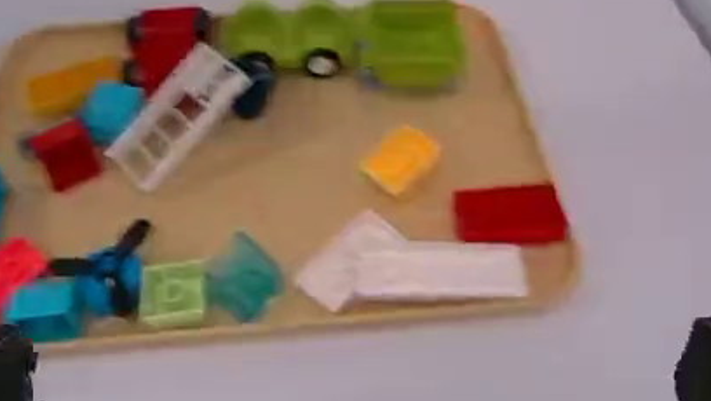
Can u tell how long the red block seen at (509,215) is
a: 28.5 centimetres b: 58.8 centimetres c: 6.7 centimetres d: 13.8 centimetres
c: 6.7 centimetres
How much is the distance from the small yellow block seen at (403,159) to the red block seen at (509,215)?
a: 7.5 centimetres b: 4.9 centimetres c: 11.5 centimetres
a: 7.5 centimetres
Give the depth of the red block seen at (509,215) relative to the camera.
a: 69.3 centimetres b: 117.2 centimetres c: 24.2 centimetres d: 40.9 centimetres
d: 40.9 centimetres
